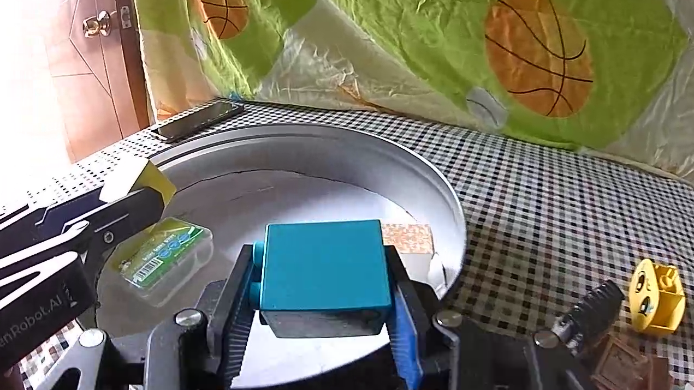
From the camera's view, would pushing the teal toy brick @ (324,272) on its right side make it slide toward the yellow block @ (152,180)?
yes
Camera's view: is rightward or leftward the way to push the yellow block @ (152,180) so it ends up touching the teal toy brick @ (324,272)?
rightward
